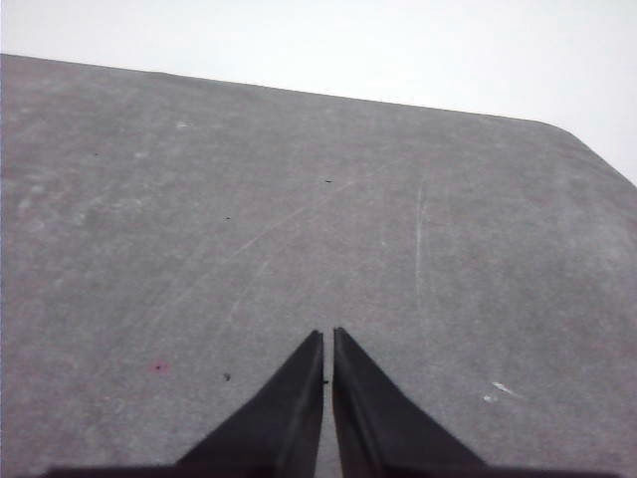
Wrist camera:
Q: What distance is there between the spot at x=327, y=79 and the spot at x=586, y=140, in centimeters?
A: 41.6cm
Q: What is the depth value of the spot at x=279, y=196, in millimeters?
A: 414mm
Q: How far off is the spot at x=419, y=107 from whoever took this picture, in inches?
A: 27.3in
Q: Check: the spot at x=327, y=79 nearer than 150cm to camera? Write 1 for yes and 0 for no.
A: 1
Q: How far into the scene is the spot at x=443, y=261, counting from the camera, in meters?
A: 0.361m
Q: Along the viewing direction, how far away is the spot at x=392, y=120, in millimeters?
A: 630mm
